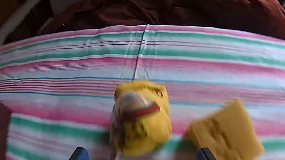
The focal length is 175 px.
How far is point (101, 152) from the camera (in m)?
0.185
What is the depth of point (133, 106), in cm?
15.0
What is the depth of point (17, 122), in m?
0.224
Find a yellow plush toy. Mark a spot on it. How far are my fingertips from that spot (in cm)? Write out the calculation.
Where the fingertips would meet: at (143, 149), depth ≈ 12.9 cm
Yellow plush toy: at (142, 119), depth ≈ 14.6 cm
Ahead = object depth - fingertip depth = 14.6 - 12.9 = 1.7 cm
Right of the fingertips ≈ 0.0 cm
Down from the fingertips ≈ -2.2 cm
Total distance = √(ahead² + right² + down²) = √(1.7² + 0.0² + (-2.2)²) = 2.8 cm
